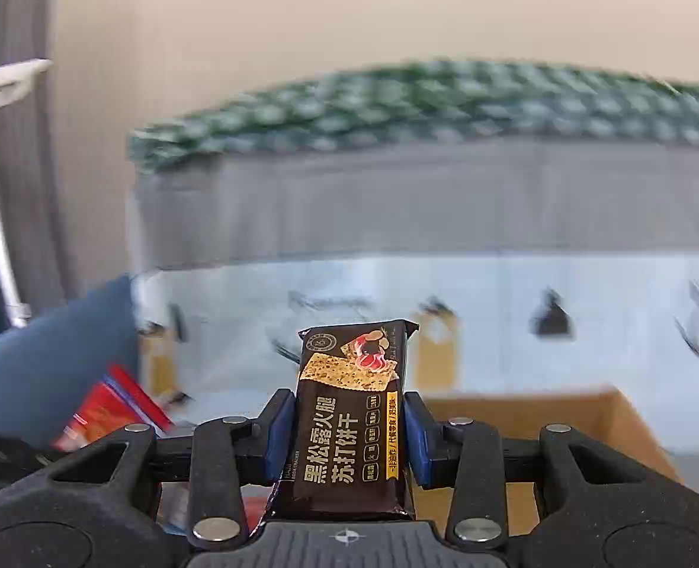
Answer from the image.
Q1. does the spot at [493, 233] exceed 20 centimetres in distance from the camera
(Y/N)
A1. Y

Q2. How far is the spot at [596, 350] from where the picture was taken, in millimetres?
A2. 544 millimetres

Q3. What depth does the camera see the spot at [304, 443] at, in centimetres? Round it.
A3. 11 centimetres

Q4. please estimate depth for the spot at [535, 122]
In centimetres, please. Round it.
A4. 58 centimetres

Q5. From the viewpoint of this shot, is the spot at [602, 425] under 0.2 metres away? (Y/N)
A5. N

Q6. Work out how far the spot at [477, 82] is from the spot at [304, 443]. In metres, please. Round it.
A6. 0.66 metres

